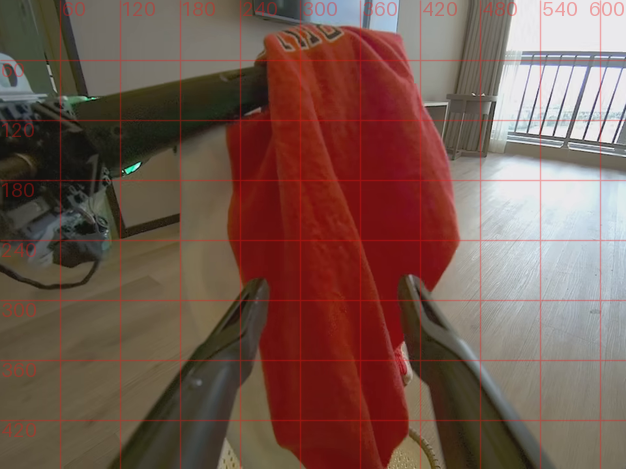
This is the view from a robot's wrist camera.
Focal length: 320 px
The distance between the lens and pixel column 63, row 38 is 3.8 feet.
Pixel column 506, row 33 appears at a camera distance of 9.2 feet.
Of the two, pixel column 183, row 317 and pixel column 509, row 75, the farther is pixel column 509, row 75.
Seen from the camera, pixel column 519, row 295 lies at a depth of 3.3 feet.
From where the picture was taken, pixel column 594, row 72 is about 8.9 feet away.
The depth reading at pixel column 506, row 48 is 9.3 feet.
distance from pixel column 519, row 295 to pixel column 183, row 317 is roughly 3.4 feet
